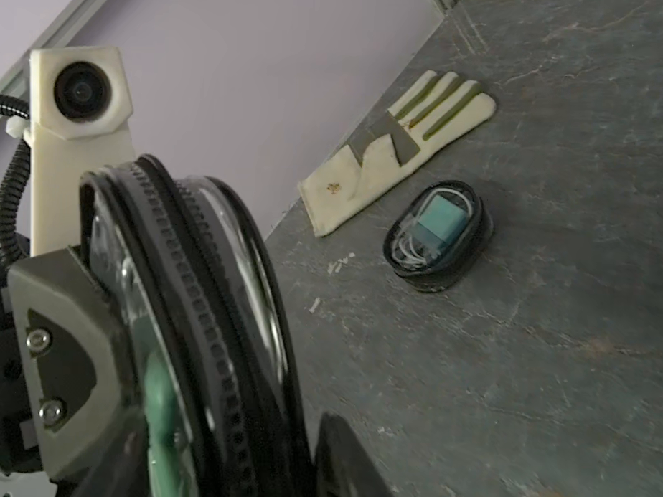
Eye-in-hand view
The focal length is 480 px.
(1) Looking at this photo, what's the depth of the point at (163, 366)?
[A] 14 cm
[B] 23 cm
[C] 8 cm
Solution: [C] 8 cm
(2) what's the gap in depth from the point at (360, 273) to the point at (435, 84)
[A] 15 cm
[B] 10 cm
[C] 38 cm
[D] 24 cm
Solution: [B] 10 cm
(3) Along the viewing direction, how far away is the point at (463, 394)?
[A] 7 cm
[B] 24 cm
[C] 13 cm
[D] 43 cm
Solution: [D] 43 cm
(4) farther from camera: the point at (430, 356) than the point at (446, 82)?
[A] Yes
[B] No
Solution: [B] No
